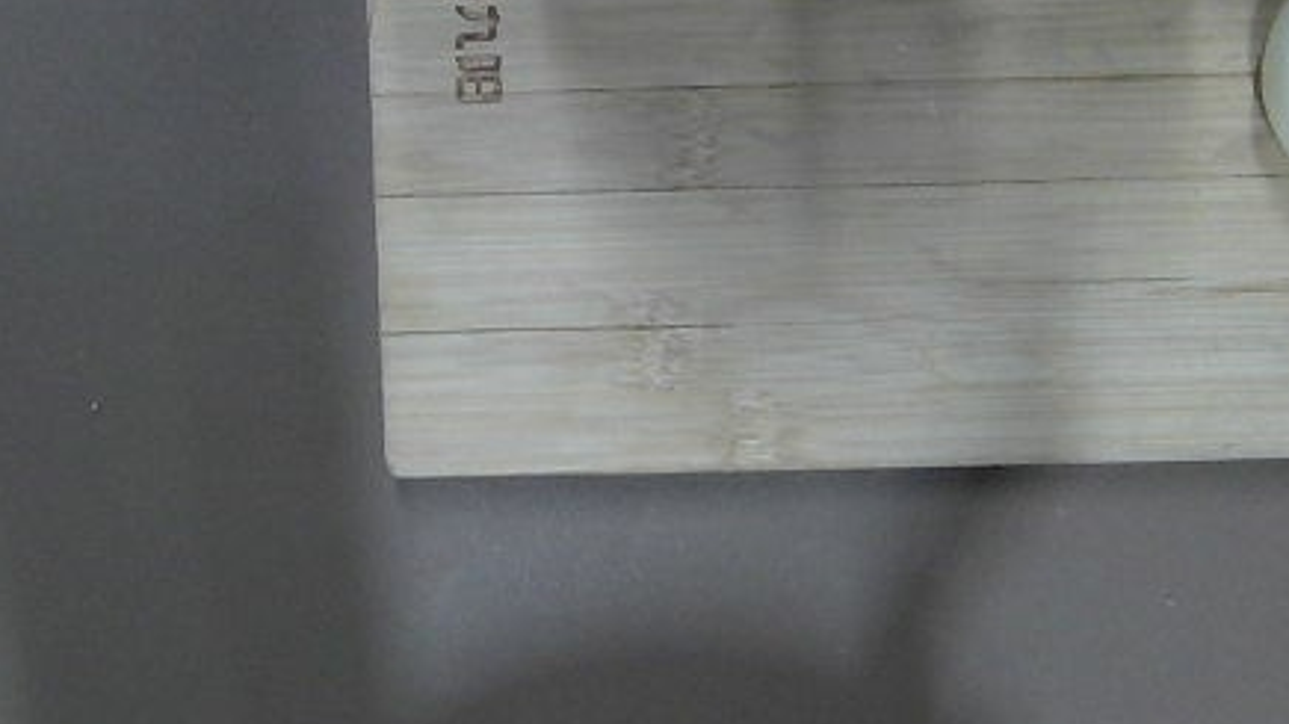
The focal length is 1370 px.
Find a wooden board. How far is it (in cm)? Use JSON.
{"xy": [773, 211], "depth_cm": 30.9}
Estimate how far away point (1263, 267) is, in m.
0.308
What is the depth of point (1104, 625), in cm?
32.3
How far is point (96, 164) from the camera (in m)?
0.320
